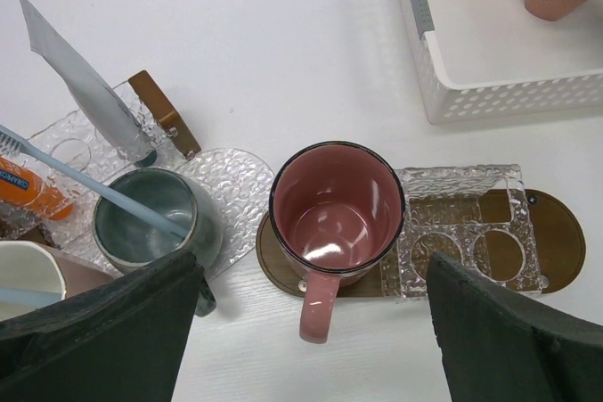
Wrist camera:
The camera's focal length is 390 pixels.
[INFO] forward fingertip travel left to the white basket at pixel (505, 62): 34 cm.
[INFO] end effector to the white mug at pixel (22, 265) axial: 6 cm.
[INFO] measured depth of the maroon mug at pixel (338, 195): 33 cm.
[INFO] lateral correction for the maroon mug at pixel (338, 195): Right.
[INFO] lateral correction for the white mug at pixel (22, 265): Left.
